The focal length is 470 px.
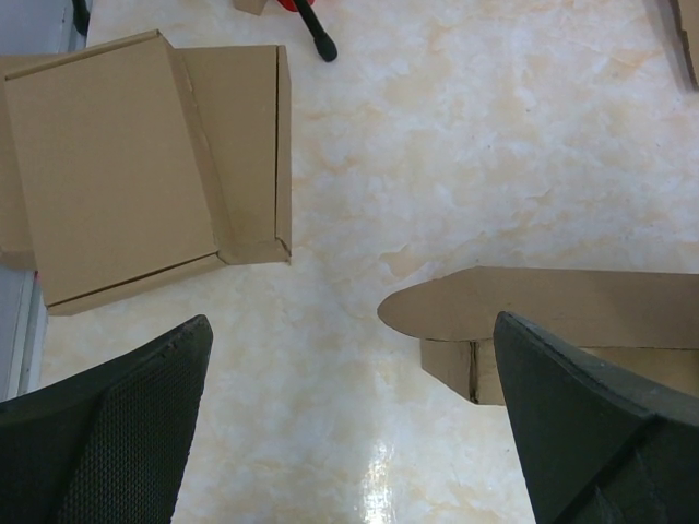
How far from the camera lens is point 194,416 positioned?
0.13m

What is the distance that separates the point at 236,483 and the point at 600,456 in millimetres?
375

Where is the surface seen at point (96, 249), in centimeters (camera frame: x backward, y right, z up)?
(-34.4, -18.4, 0.9)

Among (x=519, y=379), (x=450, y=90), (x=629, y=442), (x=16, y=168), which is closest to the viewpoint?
(x=629, y=442)

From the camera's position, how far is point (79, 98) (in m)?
0.37

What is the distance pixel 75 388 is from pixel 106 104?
344 millimetres

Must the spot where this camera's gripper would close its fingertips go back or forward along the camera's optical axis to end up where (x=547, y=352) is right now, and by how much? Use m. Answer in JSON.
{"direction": "back", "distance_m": 0.042}

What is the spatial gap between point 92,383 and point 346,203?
0.37 meters

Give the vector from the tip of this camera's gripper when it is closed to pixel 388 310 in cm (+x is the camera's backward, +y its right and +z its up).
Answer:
(-8.6, 1.8, -0.5)

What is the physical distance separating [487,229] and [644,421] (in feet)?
1.26

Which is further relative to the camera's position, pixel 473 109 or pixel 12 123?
pixel 473 109

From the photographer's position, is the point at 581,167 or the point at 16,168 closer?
the point at 16,168

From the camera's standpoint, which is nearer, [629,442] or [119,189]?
[629,442]

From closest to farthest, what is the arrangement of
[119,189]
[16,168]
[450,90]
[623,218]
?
1. [119,189]
2. [16,168]
3. [623,218]
4. [450,90]

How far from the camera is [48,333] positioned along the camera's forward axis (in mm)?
430

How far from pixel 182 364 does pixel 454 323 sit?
133mm

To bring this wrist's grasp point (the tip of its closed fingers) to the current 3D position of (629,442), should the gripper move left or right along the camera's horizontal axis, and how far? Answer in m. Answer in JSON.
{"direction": "right", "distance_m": 0.043}

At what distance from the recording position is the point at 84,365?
16.58 inches

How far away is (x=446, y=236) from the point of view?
0.44 m

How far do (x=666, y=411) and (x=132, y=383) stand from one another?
0.10 meters

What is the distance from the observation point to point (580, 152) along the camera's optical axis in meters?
0.46

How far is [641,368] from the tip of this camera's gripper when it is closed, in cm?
16.1

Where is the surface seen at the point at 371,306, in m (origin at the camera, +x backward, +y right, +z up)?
(-0.427, 0.020, -0.040)

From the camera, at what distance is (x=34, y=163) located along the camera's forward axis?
359mm

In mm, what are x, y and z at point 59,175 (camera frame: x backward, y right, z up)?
(-356, -219, 66)

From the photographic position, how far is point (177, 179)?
0.35m

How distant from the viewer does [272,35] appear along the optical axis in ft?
1.62
